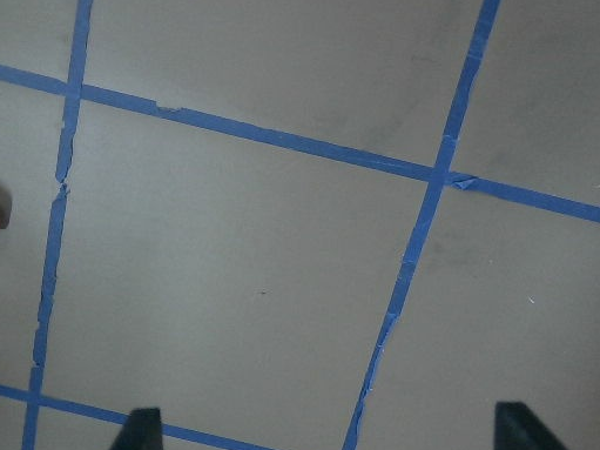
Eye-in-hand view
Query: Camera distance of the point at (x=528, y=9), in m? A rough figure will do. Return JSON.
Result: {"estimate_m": 0.33}
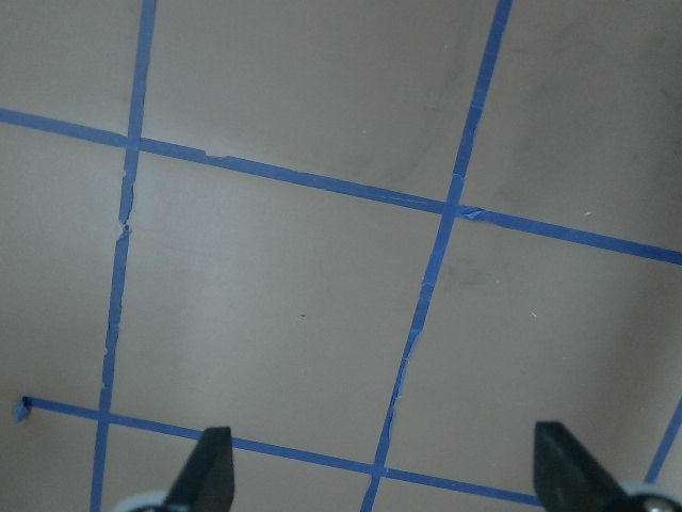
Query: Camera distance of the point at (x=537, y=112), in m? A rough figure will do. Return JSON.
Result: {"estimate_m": 0.36}
